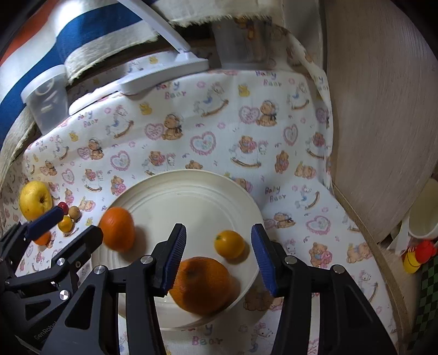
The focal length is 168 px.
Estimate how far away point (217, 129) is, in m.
0.221
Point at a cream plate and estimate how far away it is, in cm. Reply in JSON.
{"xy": [197, 188], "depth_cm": 22.0}
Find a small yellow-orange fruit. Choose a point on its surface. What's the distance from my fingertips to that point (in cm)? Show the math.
Where the fingertips would meet: at (220, 230), depth ≈ 12.9 cm
Small yellow-orange fruit: at (229, 243), depth ≈ 14.1 cm
Ahead = object depth - fingertip depth = 14.1 - 12.9 = 1.2 cm
Right of the fingertips ≈ 0.8 cm
Down from the fingertips ≈ 1.6 cm
Straight-line distance = sqrt(ahead^2 + right^2 + down^2) = sqrt(1.2^2 + 0.8^2 + 1.6^2) = 2.2 cm
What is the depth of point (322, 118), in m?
0.209
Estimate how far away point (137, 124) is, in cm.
20.0
